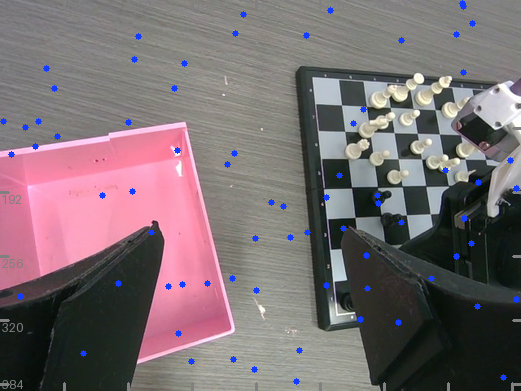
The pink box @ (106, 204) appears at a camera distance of 11.7 inches.
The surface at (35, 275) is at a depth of 10.5 inches.
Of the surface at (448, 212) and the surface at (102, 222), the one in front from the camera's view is the surface at (448, 212).
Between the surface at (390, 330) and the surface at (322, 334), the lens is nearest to the surface at (390, 330).
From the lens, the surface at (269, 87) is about 14.2 inches away.
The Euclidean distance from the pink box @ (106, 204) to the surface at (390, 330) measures 10.8 inches.
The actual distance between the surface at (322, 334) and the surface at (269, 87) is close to 10.7 inches.
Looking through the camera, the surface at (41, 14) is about 12.6 inches away.
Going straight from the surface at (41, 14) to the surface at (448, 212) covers 16.4 inches.
